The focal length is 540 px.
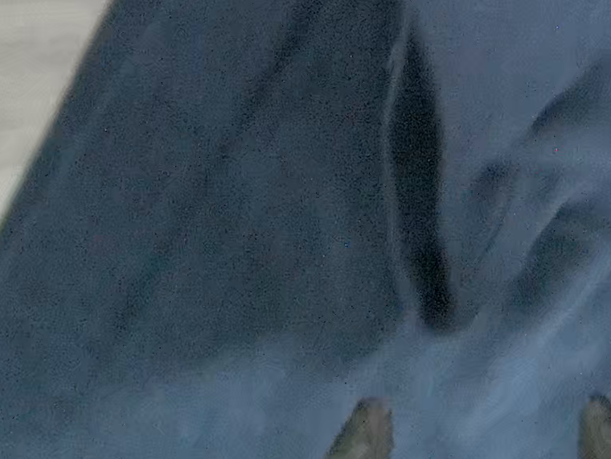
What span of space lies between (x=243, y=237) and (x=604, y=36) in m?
0.087

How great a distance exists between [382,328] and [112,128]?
67 mm

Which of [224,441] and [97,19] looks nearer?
[97,19]

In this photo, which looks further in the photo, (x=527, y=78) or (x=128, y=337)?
(x=128, y=337)

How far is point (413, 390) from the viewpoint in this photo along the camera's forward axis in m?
0.131

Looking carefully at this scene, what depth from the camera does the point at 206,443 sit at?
13.6cm

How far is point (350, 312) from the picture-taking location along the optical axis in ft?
0.419

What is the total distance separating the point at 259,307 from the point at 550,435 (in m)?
0.075

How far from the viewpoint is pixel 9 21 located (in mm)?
116

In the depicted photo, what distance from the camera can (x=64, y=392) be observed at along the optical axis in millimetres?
135

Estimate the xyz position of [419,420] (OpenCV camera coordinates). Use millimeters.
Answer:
(28, 41, 132)

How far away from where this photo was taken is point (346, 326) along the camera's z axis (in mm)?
128

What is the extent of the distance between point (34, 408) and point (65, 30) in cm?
7.0

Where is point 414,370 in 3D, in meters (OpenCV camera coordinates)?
(0.026, 0.030, 0.129)

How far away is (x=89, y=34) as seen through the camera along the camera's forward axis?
0.115 meters

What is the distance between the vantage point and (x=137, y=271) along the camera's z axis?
0.419ft

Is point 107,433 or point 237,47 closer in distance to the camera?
point 237,47

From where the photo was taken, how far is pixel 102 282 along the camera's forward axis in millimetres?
129

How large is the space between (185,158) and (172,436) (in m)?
0.056

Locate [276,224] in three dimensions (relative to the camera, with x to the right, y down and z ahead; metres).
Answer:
(-0.005, -0.002, 0.123)
